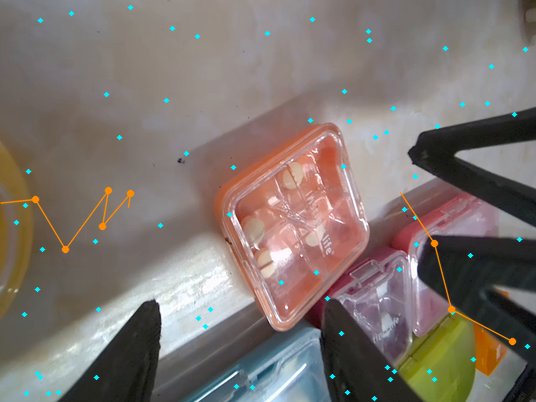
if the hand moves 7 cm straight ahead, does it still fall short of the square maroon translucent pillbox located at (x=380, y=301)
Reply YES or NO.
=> NO
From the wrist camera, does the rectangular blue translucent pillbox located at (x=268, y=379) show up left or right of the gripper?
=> Right
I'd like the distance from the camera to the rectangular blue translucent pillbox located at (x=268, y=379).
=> 12.0 cm
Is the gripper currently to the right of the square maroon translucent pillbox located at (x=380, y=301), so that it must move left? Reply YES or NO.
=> NO
